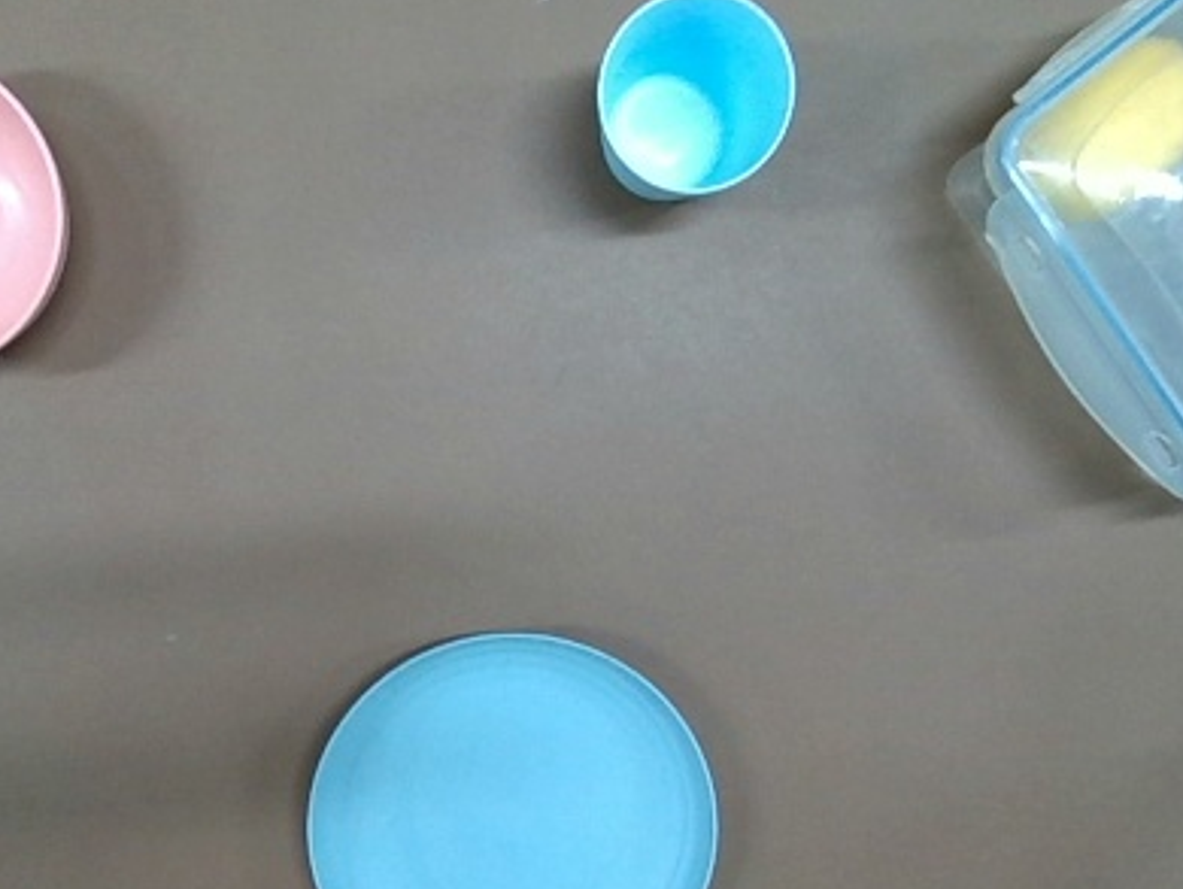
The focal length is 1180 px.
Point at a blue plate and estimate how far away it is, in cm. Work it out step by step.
Position in the image: (514, 793)
Edge pixels: (310, 828), (714, 828)
Apparent size = 714 - 310 = 404 px
Real size ≈ 19.9 cm
Depth = focal length * real size / apparent size = 1180 * 19.9 / 404 = 58.1 cm
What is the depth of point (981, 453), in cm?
55.6
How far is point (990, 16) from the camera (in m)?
0.52
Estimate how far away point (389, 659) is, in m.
0.58
